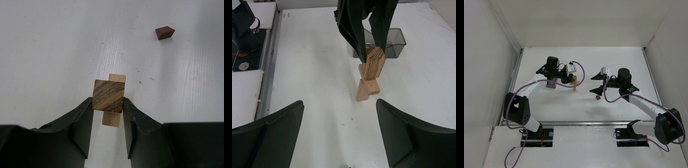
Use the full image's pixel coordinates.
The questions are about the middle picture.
Would you say the pale blocks @ <367, 90> is less than 30 centimetres from the gripper's fingertips? (yes/no) -> Yes.
